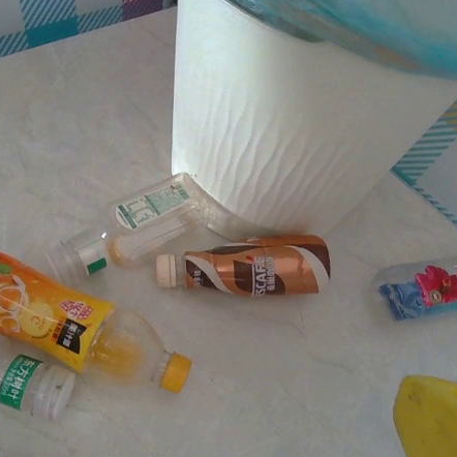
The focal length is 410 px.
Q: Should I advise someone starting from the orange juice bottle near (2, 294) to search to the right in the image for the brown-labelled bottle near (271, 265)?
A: yes
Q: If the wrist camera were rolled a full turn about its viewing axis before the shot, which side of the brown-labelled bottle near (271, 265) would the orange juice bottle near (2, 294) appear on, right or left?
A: left
